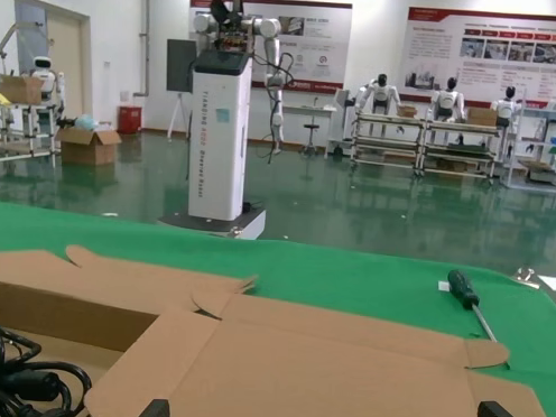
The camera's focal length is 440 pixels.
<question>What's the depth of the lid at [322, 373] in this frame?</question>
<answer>40.6 cm</answer>
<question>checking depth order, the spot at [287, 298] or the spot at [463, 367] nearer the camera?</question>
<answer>the spot at [463, 367]</answer>
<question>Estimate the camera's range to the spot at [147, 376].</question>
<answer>34.9 cm</answer>
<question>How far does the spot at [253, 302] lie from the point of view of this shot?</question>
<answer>56.3 cm</answer>
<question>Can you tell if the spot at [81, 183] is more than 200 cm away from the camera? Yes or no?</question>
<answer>yes</answer>
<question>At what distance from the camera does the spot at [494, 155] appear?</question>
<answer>579.7 cm</answer>
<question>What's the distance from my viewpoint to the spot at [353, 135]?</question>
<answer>620.1 cm</answer>
